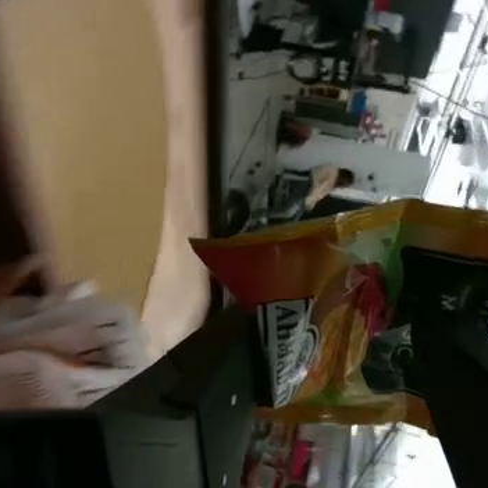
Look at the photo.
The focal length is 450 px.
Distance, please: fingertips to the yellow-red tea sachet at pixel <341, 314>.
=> about 1.1 cm
